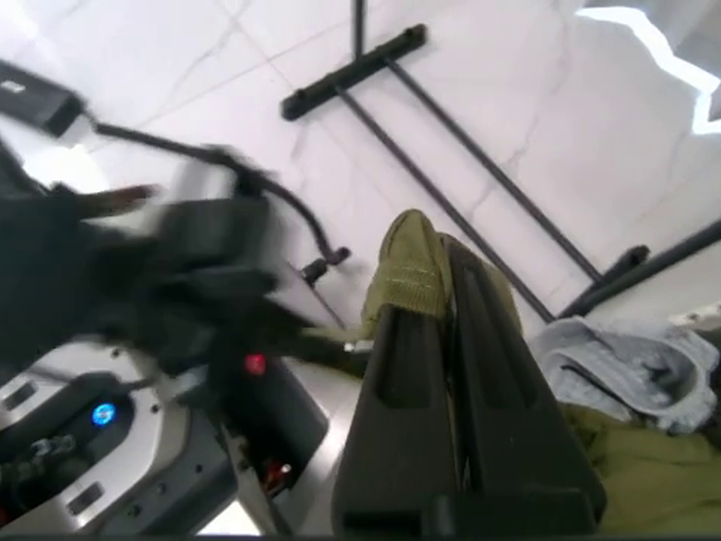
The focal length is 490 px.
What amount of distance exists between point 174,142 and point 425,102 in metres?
0.55

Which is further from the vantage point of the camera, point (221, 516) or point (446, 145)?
point (446, 145)

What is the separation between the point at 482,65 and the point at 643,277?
2.247 ft

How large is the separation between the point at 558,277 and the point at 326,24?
811 millimetres

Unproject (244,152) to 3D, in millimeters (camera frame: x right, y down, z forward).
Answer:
(-243, -249, 1050)

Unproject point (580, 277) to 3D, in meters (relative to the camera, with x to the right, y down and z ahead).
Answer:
(0.456, 0.014, 0.982)

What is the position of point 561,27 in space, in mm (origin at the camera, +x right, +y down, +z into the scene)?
(511, -618, 1203)

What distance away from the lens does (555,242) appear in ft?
3.30

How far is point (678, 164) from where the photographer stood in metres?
1.08

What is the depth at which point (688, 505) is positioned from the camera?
413 mm

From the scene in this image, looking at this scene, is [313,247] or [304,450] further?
[313,247]

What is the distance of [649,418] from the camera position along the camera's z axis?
1.442 ft

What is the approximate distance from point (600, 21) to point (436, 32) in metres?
0.43

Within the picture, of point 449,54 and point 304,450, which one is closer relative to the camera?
point 304,450

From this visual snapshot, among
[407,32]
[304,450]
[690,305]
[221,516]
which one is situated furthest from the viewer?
[407,32]

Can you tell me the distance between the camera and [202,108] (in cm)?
107.2

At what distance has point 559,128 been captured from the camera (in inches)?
43.71

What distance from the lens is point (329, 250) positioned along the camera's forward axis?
38.35 inches

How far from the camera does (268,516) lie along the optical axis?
41.1cm

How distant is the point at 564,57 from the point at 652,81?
228 mm

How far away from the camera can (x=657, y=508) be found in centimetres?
43.0

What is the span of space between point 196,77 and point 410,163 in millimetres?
509

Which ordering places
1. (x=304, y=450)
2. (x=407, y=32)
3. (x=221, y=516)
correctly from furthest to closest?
(x=407, y=32) → (x=304, y=450) → (x=221, y=516)
